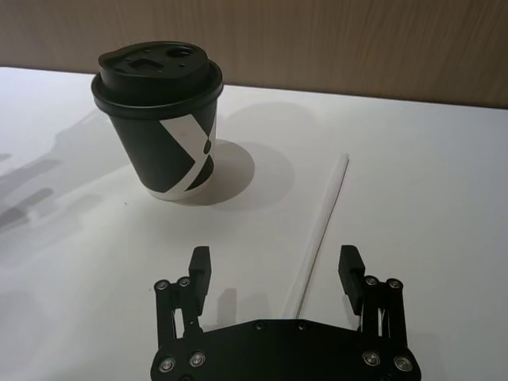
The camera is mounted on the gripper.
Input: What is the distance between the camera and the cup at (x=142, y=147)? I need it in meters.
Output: 0.202 m
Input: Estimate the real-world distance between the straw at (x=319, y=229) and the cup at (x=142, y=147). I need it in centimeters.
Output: 13.7 cm
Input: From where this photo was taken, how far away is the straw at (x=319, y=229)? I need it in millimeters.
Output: 231 mm
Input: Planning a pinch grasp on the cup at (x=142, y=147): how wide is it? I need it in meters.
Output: 0.079 m
